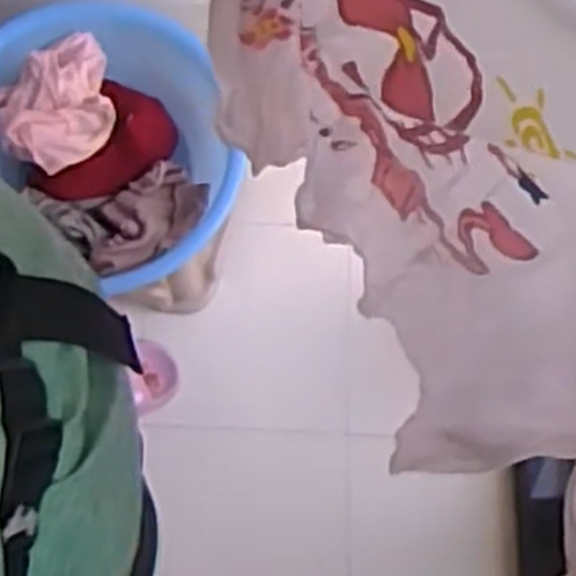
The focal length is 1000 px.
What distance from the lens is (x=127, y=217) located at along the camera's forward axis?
115.5 cm

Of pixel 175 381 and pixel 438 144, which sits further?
pixel 175 381

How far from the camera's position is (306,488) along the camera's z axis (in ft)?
4.613

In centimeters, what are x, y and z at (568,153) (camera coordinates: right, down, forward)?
(9.9, -4.8, 35.7)

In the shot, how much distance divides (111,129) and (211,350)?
390 millimetres

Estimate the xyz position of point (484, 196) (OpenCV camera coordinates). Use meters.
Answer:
(0.094, -0.044, 0.486)

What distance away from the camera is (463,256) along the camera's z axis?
557mm

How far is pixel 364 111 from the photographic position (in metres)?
0.572

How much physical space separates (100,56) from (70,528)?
0.854 meters

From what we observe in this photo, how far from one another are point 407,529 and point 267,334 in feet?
1.038

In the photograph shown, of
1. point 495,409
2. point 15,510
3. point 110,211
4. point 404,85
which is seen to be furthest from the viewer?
point 110,211

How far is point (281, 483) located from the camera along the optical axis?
1.408 meters

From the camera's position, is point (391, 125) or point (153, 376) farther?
point (153, 376)

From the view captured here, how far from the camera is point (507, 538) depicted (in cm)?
134.4

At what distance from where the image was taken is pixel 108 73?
121.5cm

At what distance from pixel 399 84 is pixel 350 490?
1.000 meters

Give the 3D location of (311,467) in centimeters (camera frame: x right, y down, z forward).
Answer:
(3.1, 24.0, 140.8)

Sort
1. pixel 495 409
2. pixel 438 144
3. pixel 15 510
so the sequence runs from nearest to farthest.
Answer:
1. pixel 15 510
2. pixel 438 144
3. pixel 495 409

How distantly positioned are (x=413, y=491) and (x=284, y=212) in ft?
1.356

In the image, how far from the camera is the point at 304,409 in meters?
1.423

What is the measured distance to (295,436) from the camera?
141.5 centimetres

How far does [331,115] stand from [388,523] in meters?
0.877

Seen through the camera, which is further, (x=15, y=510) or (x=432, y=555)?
(x=432, y=555)
